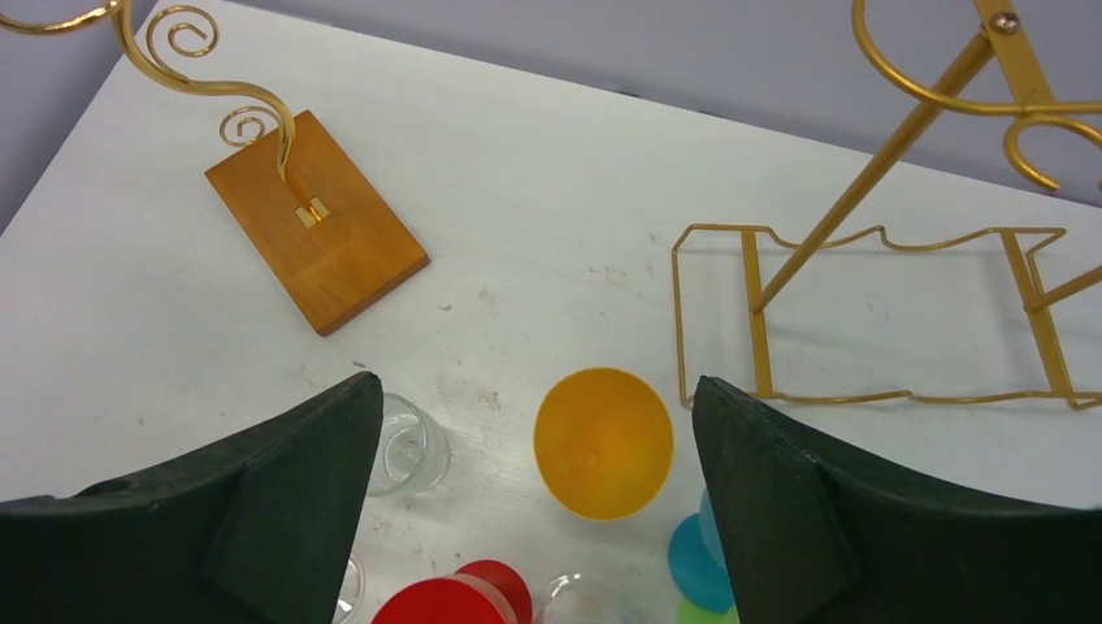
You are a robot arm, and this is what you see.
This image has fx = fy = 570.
What's the depth of the yellow cup near <602, 421> in this frame?
1: 347 mm
2: 126 mm
3: 209 mm
1
how wide would u say the yellow cup near <602, 421> is
1: 80 mm
2: 46 mm
3: 27 mm
4: 16 mm
1
How far is the gold curl near <1035, 120> from me, looking through this camera?
1: 187 mm
2: 299 mm
1
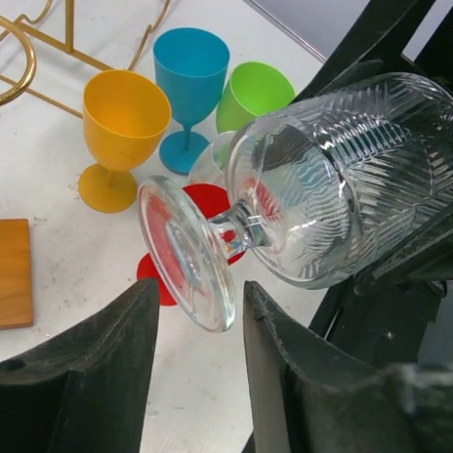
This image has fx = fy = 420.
What's the depth of the yellow goblet near <126, 102> in this frame?
1: 1272 mm
2: 262 mm
3: 443 mm
4: 751 mm
3
how wide would u say the yellow goblet near <126, 102> is
1: 34 mm
2: 72 mm
3: 153 mm
2
